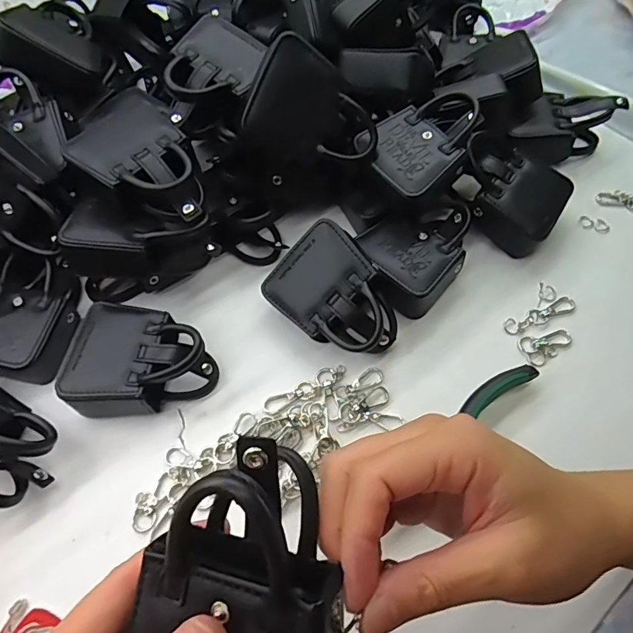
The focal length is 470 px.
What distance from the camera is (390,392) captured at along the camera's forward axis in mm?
339

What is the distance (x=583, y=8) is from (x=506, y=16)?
114 mm

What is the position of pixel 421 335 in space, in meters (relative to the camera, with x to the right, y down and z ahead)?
(0.082, 0.015, 0.366)

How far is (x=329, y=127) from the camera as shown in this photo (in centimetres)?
35.2

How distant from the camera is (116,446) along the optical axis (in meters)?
0.33

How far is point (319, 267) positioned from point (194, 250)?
9.9cm

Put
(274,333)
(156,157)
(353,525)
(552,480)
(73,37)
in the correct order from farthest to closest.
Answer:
1. (73,37)
2. (274,333)
3. (156,157)
4. (552,480)
5. (353,525)

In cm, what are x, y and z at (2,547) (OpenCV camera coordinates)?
(-19.8, 14.6, 29.5)

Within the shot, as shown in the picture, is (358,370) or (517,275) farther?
(517,275)

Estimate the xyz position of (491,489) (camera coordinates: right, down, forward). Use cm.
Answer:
(6.4, 6.3, 17.1)

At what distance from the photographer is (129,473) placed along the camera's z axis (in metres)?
0.32

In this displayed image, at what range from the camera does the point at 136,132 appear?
0.34 meters

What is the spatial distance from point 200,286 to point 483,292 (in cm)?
23.5

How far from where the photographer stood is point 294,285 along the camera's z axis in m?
0.34

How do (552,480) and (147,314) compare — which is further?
(147,314)

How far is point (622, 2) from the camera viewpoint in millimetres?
570

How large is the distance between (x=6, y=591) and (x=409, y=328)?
0.32 meters

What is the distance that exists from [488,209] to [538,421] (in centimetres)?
16.9

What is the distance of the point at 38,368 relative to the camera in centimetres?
33.5

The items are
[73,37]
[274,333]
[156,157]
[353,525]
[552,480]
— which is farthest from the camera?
[73,37]

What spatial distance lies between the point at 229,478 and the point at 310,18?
454mm

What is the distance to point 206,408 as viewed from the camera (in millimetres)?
339
